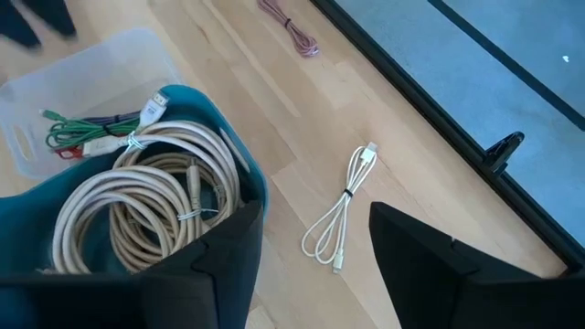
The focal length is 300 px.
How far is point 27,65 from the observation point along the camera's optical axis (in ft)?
1.491

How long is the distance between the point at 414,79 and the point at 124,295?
1.586ft

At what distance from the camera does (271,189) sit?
15.68 inches

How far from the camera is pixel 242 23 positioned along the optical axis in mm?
498

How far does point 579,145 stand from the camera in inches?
53.97

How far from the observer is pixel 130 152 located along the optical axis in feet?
1.081

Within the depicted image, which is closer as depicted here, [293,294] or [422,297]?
[422,297]

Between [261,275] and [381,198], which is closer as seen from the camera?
[261,275]

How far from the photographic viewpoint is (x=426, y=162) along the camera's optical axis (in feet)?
1.371

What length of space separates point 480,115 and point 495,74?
11.22 inches

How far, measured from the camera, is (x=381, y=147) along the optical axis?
16.72 inches

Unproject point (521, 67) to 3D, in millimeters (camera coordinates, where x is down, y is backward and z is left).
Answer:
(-502, -1532, -1202)

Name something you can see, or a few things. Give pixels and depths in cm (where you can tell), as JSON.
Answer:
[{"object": "white cable", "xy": [347, 193]}, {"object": "bin", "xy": [242, 151], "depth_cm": 29.8}]

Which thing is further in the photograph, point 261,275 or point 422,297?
point 261,275

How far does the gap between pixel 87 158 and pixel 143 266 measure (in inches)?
5.32

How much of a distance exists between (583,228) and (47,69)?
1.818m

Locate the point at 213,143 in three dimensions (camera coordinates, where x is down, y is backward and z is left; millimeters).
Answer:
(-21, -310, 81)

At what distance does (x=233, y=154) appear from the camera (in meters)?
0.330
